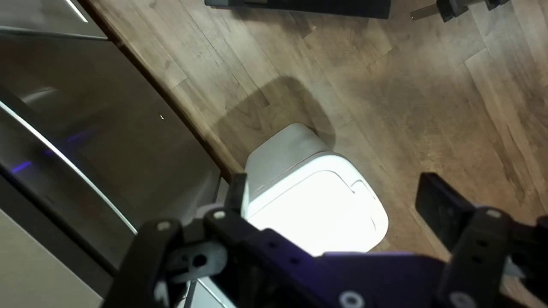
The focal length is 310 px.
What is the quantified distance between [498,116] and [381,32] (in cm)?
66.8

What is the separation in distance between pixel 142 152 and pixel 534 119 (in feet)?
5.326

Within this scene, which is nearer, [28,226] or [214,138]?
[28,226]

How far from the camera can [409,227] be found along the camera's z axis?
1.555 m

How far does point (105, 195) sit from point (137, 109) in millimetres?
451

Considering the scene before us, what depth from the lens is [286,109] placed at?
1321mm

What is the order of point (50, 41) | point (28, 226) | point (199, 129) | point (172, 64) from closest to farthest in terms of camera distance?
point (28, 226)
point (50, 41)
point (172, 64)
point (199, 129)

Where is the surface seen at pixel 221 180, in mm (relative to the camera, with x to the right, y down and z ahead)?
(-210, 101, 1226)

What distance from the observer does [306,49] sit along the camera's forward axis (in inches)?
49.25

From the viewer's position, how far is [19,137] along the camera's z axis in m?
0.480

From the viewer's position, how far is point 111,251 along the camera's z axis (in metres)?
0.514

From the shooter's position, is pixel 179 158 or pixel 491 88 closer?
pixel 179 158

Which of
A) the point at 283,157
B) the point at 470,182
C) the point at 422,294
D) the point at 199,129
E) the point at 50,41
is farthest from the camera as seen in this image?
the point at 470,182

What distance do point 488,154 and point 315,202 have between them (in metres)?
1.104

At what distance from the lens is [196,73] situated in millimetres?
1245

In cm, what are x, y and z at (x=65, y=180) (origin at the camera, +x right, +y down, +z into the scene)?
(-34.3, 4.1, 51.2)

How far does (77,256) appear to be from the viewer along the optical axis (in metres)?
0.461

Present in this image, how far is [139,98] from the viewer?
39.42 inches

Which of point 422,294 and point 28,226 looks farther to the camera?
point 28,226

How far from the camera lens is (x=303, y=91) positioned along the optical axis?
4.276ft

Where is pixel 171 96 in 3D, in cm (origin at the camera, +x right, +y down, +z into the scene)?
(-41.8, -23.6, 126.3)

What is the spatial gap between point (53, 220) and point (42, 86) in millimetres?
301

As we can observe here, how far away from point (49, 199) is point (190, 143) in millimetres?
721
